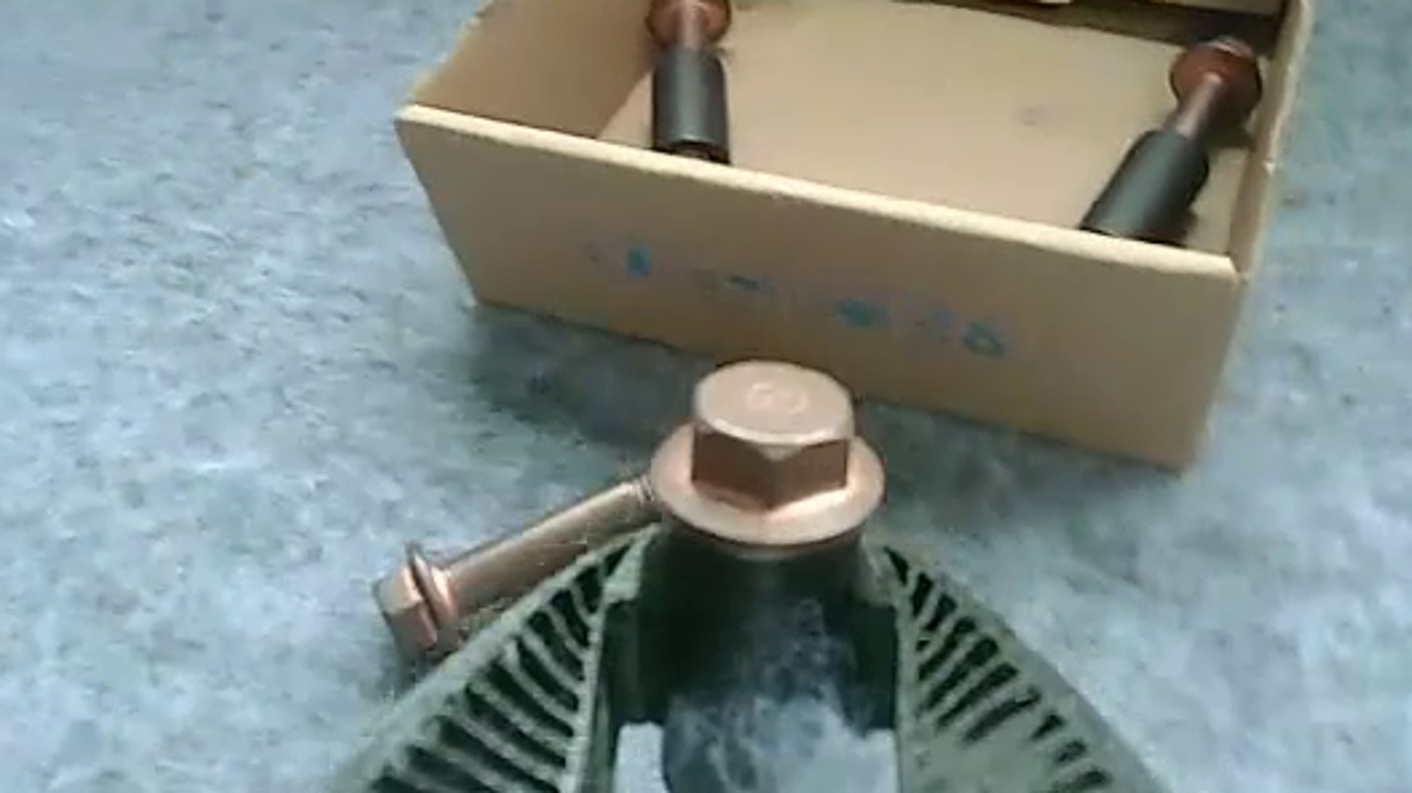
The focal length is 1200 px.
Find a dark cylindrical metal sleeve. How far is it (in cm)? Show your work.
Pixel: (1150, 196)
Opposite edges: (1116, 174), (1190, 206)
Size in pixels = sqrt((1190 - 1116)^2 + (206 - 174)^2) = 81 px
Physical size ≈ 1.6 cm
Distance = focal length * physical size / size in pixels = 1200 * 1.6 / 81 = 23.7 cm
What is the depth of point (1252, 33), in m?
0.29
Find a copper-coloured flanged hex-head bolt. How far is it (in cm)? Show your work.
Pixel: (430, 598)
Opposite edges: (390, 625), (600, 491)
Size in pixels = sqrt((600 - 390)^2 + (625 - 491)^2) = 249 px
Physical size ≈ 4.0 cm
Distance = focal length * physical size / size in pixels = 1200 * 4.0 / 249 = 19.3 cm
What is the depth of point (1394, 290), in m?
0.24
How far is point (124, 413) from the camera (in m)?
0.25
